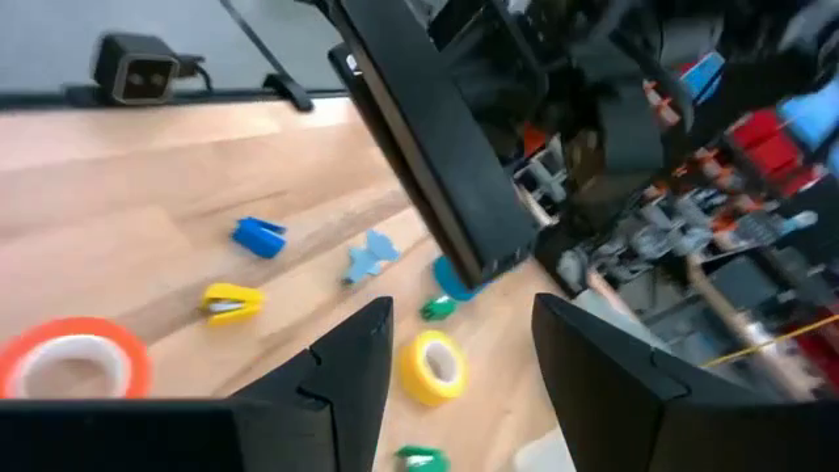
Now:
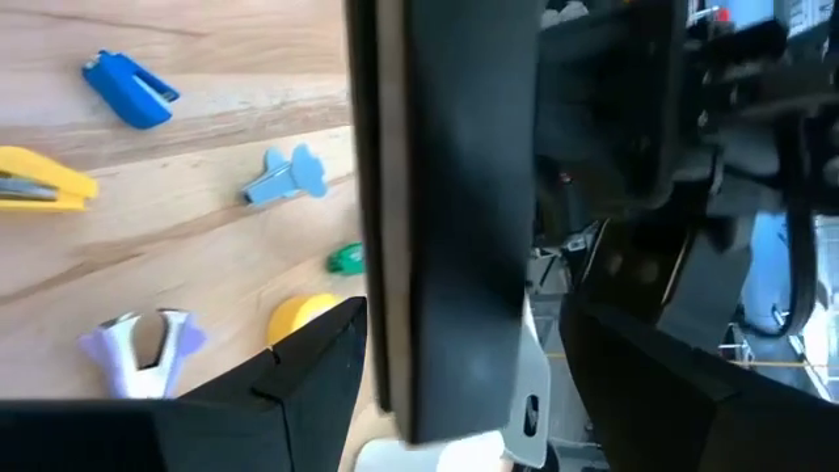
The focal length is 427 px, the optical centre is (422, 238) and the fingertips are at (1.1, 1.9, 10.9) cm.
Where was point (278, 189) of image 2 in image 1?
[366, 266]
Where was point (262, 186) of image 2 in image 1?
[355, 268]
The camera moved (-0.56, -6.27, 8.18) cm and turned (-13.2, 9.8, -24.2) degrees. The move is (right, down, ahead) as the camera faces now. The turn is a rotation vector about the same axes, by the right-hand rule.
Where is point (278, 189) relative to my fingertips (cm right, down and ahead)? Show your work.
Match in image 1: (366, 266)
Lens distortion: small
Without the rotation = (366, 266) rotated by (13.2, -9.8, 24.2) degrees = (304, 126)
Disparity in y = 126 − 189 = -63 px
Pixels from centre = 126 − 238 = -112 px
Depth = (focal length × move down − pixels from centre × move ahead) ÷ disparity = (427 × (-6.27) − (-112) × 8.18) ÷ (-63) = (-2677.29 − (-916.16)) ÷ (-63) = -1761.13 ÷ (-63) = 28.0 cm
Right of the camera = (x − centre x) × depth ÷ focal length = (278 − 422) × 28.0 ÷ 427 = -9.4 cm
Down from the camera = (y − centre y) × depth ÷ focal length = (189 − 238) × 28.0 ÷ 427 = -3.2 cm
Offset = (right, down, depth) − fingertips = (-9.4, -3.2, 28.0) − (1.1, 1.9, 10.9) = (-10.5, -5.1, 17.1) cm
Would the fingertips close on that exact spot? no
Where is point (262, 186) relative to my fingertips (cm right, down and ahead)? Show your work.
Match in image 1: (355, 268)
Lens distortion: small
Without the rotation = (355, 268) rotated by (13.2, -9.8, 24.2) degrees = (292, 123)
Disparity in y = 123 − 186 = -63 px
Pixels from centre = 123 − 238 = -115 px
Depth = (focal length × move down − pixels from centre × move ahead) ÷ disparity = (427 × (-6.27) − (-115) × 8.18) ÷ (-63) = (-2677.29 − (-940.7)) ÷ (-63) = -1736.59 ÷ (-63) = 27.6 cm
Right of the camera = (x − centre x) × depth ÷ focal length = (262 − 422) × 27.6 ÷ 427 = -10.3 cm
Down from the camera = (y − centre y) × depth ÷ focal length = (186 − 238) × 27.6 ÷ 427 = -3.4 cm
Offset = (right, down, depth) − fingertips = (-10.3, -3.4, 27.6) − (1.1, 1.9, 10.9) = (-11.4, -5.3, 16.7) cm
Would the fingertips close on that exact spot? no
